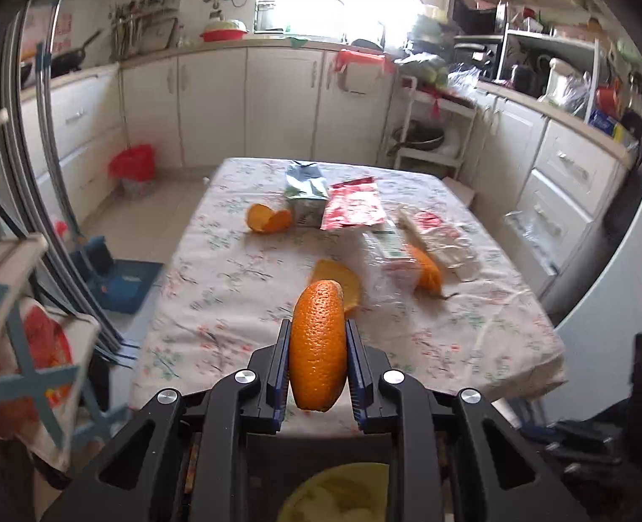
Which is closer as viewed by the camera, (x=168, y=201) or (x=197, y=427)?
(x=197, y=427)

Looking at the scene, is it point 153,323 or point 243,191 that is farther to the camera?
point 243,191

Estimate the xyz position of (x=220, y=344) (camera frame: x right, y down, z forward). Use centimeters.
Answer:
(-8.7, 7.2, 20.4)

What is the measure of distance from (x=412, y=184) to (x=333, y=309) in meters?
0.488

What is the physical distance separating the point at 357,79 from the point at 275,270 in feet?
3.560

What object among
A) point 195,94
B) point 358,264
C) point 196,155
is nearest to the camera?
point 358,264

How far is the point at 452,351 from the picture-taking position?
0.224 metres

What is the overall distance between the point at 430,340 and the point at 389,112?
1.277 metres

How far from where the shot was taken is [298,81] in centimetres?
103.8

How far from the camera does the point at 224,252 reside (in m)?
0.295

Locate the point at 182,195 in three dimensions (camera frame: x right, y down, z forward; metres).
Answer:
(-0.716, -0.343, 1.180)

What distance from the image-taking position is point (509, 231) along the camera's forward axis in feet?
2.589

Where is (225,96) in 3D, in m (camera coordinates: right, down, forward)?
(-0.472, -0.824, 1.044)

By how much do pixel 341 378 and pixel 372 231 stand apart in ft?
0.644

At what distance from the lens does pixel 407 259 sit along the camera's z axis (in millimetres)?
238

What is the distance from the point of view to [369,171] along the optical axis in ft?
1.752

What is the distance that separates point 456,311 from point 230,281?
0.253 meters

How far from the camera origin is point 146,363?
172 mm

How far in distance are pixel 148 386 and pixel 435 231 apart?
374mm

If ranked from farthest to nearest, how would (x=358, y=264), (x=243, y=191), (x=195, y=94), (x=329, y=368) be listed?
(x=195, y=94), (x=243, y=191), (x=358, y=264), (x=329, y=368)

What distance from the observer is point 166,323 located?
0.677ft

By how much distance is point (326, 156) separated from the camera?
1332 mm

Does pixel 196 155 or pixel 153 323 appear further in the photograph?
pixel 196 155
